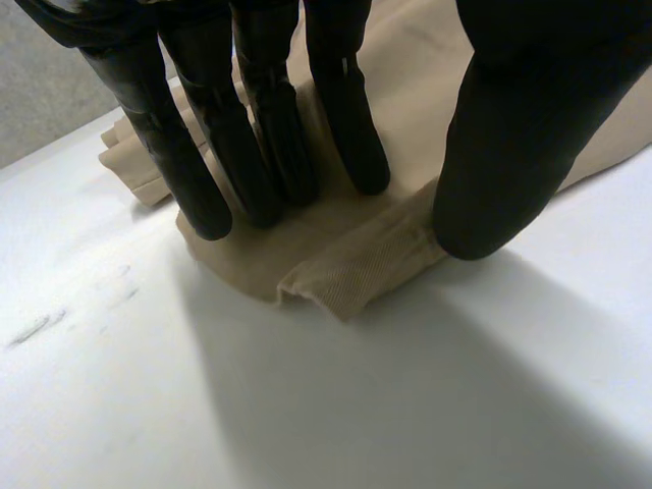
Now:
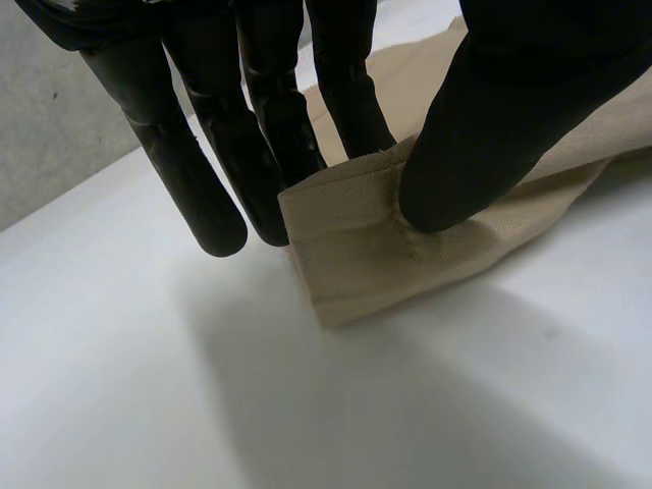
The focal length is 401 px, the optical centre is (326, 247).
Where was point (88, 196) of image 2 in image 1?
[109, 121]
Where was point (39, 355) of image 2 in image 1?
[62, 201]
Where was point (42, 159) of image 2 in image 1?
[76, 90]
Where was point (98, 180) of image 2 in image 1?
[119, 111]
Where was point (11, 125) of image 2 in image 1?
[54, 60]
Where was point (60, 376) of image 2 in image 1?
[73, 208]
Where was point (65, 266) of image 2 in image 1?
[85, 161]
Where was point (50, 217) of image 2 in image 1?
[79, 136]
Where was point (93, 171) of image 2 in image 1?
[116, 104]
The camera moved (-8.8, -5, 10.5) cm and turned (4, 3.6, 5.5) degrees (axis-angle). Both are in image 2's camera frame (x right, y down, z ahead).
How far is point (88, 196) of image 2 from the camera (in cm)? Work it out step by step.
Match in image 1: (109, 121)
Lens distortion: small
Without the rotation = (109, 121) rotated by (-4, -3.6, -5.5) degrees = (69, 170)
Parallax in y = 170 − 196 = -26 px
Pixels from centre = 170 − 247 = -77 px
Depth = (focal length × move down − pixels from centre × move ahead) / parallax = (401 × (-5) − (-77) × 10.5) / (-26) = (-2005 − (-808.5)) / (-26) = -1196.5 / (-26) = 46.0 cm
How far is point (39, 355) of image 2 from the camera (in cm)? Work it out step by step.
Match in image 1: (62, 201)
Lens distortion: small
Without the rotation = (62, 201) rotated by (-4, -3.6, -5.5) degrees = (23, 255)
Parallax in y = 255 − 355 = -100 px
Pixels from centre = 255 − 247 = 8 px
Depth = (focal length × move down − pixels from centre × move ahead) / parallax = (401 × (-5) − 8 × 10.5) / (-100) = (-2005 − 84) / (-100) = -2089 / (-100) = 20.9 cm
